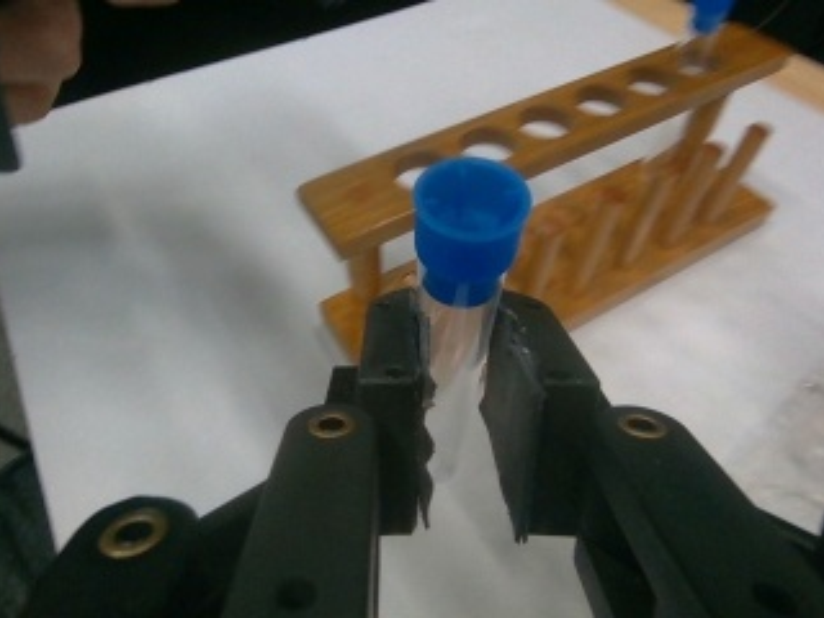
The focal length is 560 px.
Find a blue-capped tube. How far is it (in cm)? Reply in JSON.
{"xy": [472, 199], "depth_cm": 6.7}
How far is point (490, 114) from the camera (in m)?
0.23
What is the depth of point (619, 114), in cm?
23.1
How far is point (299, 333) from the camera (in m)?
0.27
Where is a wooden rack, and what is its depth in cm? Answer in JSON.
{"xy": [583, 263], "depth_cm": 24.1}
